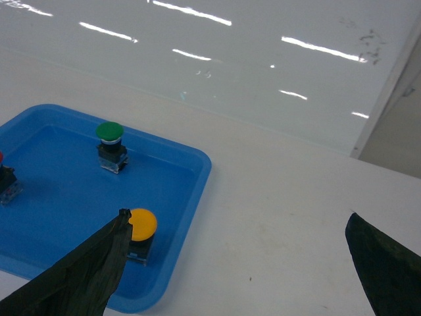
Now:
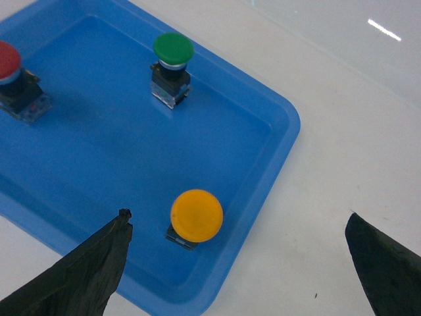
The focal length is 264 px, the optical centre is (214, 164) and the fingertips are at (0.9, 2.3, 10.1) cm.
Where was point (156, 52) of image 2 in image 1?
[98, 135]
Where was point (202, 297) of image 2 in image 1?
[157, 288]
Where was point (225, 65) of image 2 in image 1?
[152, 137]
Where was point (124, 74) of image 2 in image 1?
[78, 157]
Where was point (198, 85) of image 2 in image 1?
[136, 155]
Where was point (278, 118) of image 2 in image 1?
[196, 163]
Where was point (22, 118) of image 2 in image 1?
[0, 200]
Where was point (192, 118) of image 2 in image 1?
[133, 177]
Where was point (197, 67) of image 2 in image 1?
[132, 143]
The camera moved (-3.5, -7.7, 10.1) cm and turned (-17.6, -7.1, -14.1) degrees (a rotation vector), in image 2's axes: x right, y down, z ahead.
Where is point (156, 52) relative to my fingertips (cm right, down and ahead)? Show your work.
In image 1: (98, 135)
Lens distortion: small
With the camera's turn undone = (98, 135) rotated by (17.6, 7.1, 14.1) degrees = (147, 25)
Disparity in y = 25 - 52 = -27 px
Pixels from centre = 25 - 164 = -139 px
Depth = (focal length * move down - pixels from centre * move ahead) / disparity = (264 * (-7.7) - (-139) * 10.1) / (-27) = (-2032.8 - (-1403.9)) / (-27) = -628.9 / (-27) = 23.3 cm
Right of the camera ~ -5.2 cm
Down from the camera ~ -10.1 cm
From the fingertips = (right, down, depth) - fingertips = (-5.2, -10.1, 23.3) - (0.9, 2.3, 10.1) = (-6.1, -12.4, 13.2) cm
Between the fingers? no
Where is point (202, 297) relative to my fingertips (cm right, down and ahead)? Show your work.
In image 1: (157, 288)
Lens distortion: small
With the camera's turn undone = (157, 288) rotated by (17.6, 7.1, 14.1) degrees = (177, 186)
Disparity in y = 186 - 297 = -111 px
Pixels from centre = 186 - 164 = 22 px
Depth = (focal length * move down - pixels from centre * move ahead) / disparity = (264 * (-7.7) - 22 * 10.1) / (-111) = (-2032.8 - 222.2) / (-111) = -2255 / (-111) = 20.3 cm
Right of the camera = (x - centre x) * depth / focal length = (202 - 214) * 20.3 / 264 = -0.9 cm
Down from the camera = (y - centre y) * depth / focal length = (297 - 164) * 20.3 / 264 = 10.2 cm
From the fingertips = (right, down, depth) - fingertips = (-0.9, 10.2, 20.3) - (0.9, 2.3, 10.1) = (-1.8, 7.9, 10.2) cm
Between the fingers? no
